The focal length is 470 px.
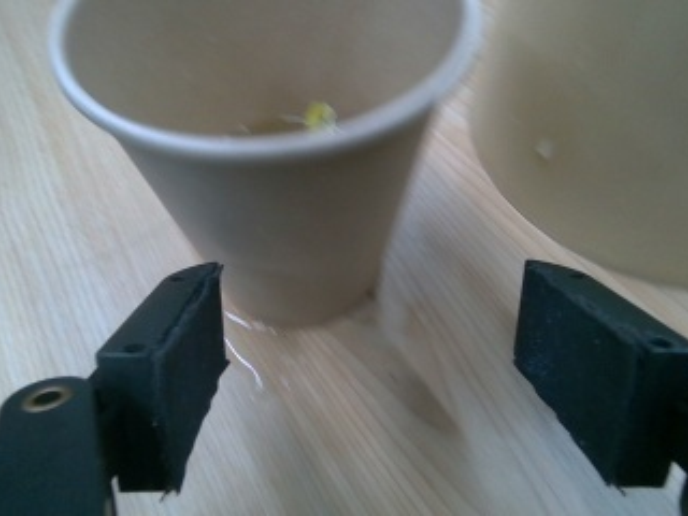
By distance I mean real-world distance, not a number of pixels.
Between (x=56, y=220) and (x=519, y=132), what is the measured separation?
6.13 inches

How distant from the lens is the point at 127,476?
65 millimetres

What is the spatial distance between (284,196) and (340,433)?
0.07 m

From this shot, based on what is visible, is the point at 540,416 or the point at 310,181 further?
the point at 540,416

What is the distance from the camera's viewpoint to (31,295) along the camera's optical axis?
0.469 feet

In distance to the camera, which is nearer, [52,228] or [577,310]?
[577,310]

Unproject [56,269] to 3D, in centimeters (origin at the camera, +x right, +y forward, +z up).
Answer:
(-9.3, 14.8, -0.4)

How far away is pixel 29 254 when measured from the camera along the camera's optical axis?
0.15 metres

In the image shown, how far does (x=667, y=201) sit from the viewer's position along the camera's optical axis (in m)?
0.12

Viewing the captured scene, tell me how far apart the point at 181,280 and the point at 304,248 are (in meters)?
0.02

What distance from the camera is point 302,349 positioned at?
13.5 cm

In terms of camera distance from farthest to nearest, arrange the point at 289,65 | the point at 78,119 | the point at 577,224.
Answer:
the point at 78,119, the point at 577,224, the point at 289,65

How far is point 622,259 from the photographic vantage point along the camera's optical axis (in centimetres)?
14.4

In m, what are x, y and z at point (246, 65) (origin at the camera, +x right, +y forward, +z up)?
(-0.025, 0.119, 0.049)

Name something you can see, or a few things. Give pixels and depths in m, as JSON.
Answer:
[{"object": "beige canister", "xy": [650, 130], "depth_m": 0.109}, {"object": "tan paper cup", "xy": [276, 162], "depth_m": 0.065}]

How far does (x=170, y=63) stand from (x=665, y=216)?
130 mm

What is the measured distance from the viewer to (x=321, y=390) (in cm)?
12.9

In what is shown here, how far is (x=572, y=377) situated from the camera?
81mm
